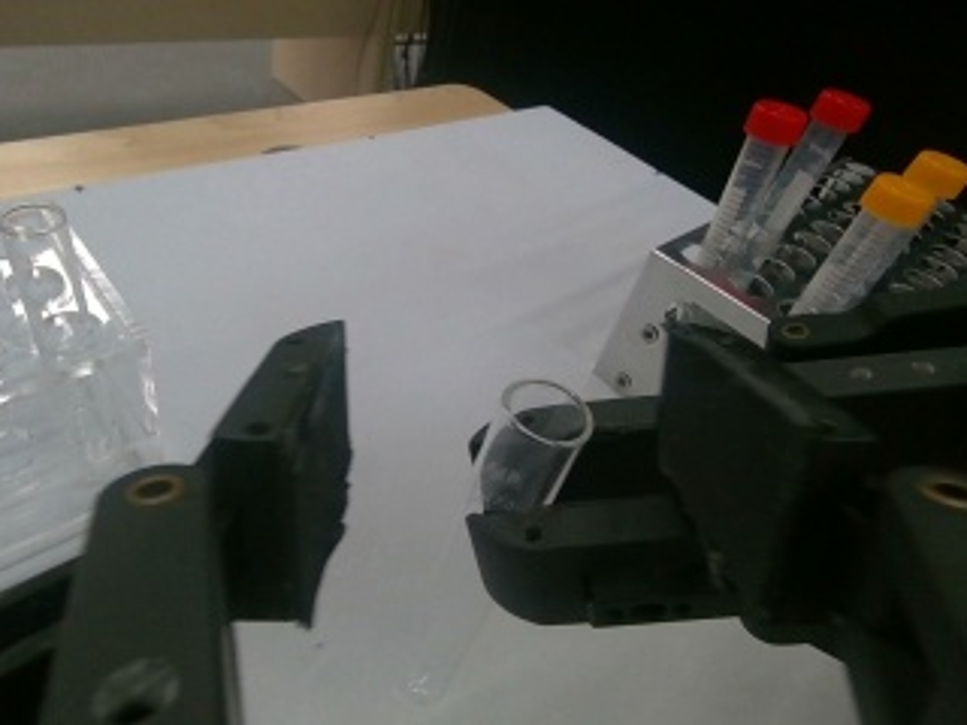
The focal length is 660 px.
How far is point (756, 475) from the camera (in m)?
0.07
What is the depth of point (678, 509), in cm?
9.6
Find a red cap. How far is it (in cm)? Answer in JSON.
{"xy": [778, 119], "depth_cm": 25.4}
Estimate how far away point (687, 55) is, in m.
1.01
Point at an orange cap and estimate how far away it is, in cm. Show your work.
Position in the image: (899, 200)
Edges: (872, 188), (926, 215)
Size in pixels = √((926 - 872)² + (215 - 188)²) = 60 px
Real size ≈ 2.0 cm
Distance = focal length × real size / size in pixels = 660 × 2.0 / 60 = 22.0 cm
